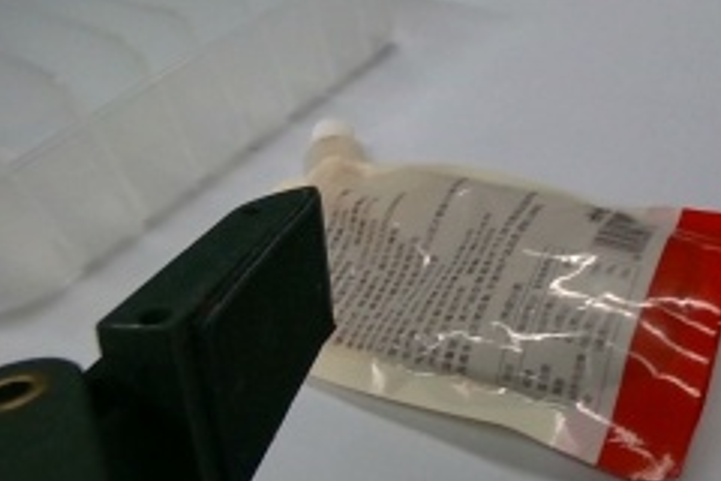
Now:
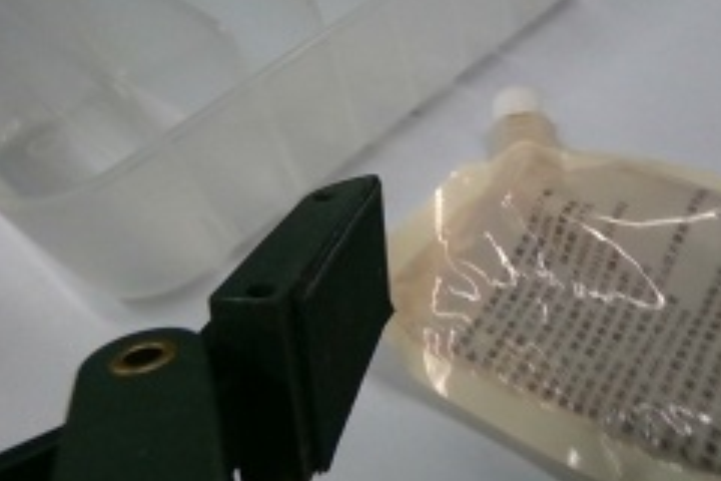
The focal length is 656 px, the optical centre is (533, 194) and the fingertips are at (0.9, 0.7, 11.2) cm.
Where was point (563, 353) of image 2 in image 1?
[352, 309]
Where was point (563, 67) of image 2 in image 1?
[382, 102]
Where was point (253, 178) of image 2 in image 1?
[99, 205]
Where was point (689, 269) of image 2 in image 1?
[446, 234]
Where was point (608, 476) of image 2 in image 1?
[375, 388]
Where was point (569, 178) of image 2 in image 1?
[366, 182]
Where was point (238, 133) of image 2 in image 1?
[78, 164]
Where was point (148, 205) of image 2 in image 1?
out of view
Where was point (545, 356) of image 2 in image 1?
[338, 313]
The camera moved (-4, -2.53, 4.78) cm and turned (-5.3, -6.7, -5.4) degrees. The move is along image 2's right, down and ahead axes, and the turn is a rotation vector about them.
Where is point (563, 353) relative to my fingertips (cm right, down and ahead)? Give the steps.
Match in image 1: (352, 309)
Lens distortion: small
With the camera's turn undone = (352, 309) rotated by (5.3, 6.7, 5.4) degrees = (427, 232)
Shift in x = 427 - 563 = -136 px
Pixels from centre = 427 - 533 = -106 px
Depth = (focal length · move right - pixels from centre · move ahead) / shift = (656 · (-4) - (-106) · 4.78) / (-136) = (-2624 - (-506.68)) / (-136) = -2117.32 / (-136) = 15.6 cm
Right of the camera = (x - centre x) · depth / focal length = (563 - 533) · 15.6 / 656 = 0.7 cm
Down from the camera = (y - centre y) · depth / focal length = (353 - 194) · 15.6 / 656 = 3.8 cm
Offset = (right, down, depth) - fingertips = (0.7, 3.8, 15.6) - (0.9, 0.7, 11.2) = (-0.2, 3.1, 4.4) cm
Between the fingers? no
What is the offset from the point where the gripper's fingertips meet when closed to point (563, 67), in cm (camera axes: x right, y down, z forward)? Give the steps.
Match in image 1: (382, 102)
Lens distortion: small
With the camera's turn undone = (382, 102) rotated by (5.3, 6.7, 5.4) degrees = (471, 31)
Shift in x = 471 - 563 = -92 px
Pixels from centre = 471 - 533 = -62 px
Depth = (focal length · move right - pixels from centre · move ahead) / shift = (656 · (-4) - (-62) · 4.78) / (-92) = (-2624 - (-296.36)) / (-92) = -2327.64 / (-92) = 25.3 cm
Right of the camera = (x - centre x) · depth / focal length = (563 - 533) · 25.3 / 656 = 1.2 cm
Down from the camera = (y - centre y) · depth / focal length = (67 - 194) · 25.3 / 656 = -4.9 cm
Offset = (right, down, depth) - fingertips = (1.2, -4.9, 25.3) - (0.9, 0.7, 11.2) = (0.3, -5.6, 14.1) cm
Between the fingers? no
